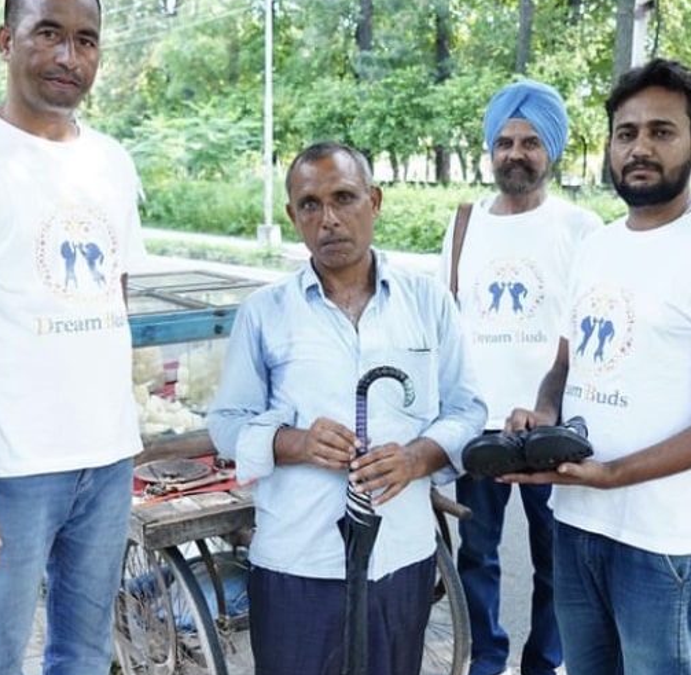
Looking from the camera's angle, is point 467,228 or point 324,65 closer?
point 467,228

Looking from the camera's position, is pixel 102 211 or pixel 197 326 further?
pixel 197 326

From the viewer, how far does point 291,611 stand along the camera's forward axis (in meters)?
2.15

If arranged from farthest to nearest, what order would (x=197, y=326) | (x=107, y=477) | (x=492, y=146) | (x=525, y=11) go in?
(x=525, y=11) → (x=197, y=326) → (x=492, y=146) → (x=107, y=477)

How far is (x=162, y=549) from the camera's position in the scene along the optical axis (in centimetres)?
276

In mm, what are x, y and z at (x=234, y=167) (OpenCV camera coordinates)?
(-3713, -5688, 30164)

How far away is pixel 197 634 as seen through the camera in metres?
2.88

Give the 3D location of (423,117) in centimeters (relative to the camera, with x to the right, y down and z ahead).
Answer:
(232, -651, 2666)

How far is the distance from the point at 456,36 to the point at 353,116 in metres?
4.71

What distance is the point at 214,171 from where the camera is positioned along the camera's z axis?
30.9 meters

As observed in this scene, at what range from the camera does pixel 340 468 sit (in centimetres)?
202

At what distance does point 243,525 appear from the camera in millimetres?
2723

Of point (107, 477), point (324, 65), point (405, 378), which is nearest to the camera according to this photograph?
point (405, 378)

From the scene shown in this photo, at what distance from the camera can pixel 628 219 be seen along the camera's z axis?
2235 mm

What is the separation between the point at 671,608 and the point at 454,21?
1133 inches

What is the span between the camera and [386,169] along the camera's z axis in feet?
128

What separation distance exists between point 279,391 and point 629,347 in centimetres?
82

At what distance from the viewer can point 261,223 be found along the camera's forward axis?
25579 millimetres

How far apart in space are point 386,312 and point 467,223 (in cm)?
105

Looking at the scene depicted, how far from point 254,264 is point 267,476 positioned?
1795cm

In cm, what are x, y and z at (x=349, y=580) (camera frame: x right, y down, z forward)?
(1, 54, 207)

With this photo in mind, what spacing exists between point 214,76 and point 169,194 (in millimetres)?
6150

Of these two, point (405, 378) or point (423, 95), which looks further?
point (423, 95)
